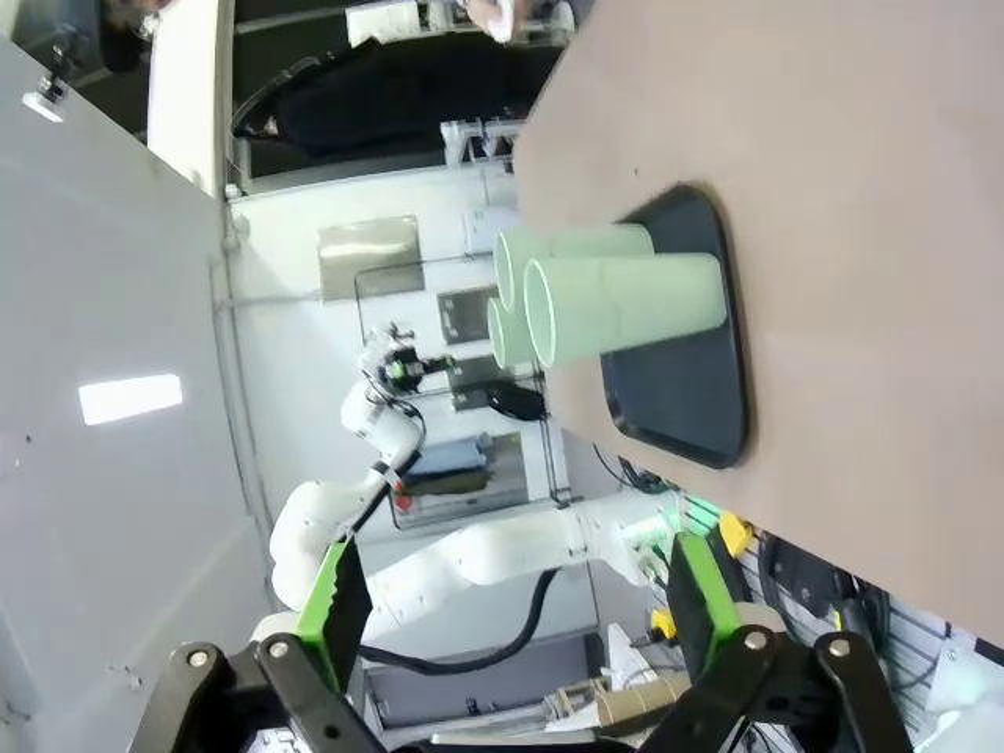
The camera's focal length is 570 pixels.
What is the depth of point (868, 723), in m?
0.070
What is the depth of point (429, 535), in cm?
428.4
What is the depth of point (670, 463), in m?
0.623
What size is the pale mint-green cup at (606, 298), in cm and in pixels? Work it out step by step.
Actual size ≈ 17.0 cm
Endpoints: (526, 316), (720, 273)
Size in the image = √((720 − 526)² + (316 − 273)²) = 199 px
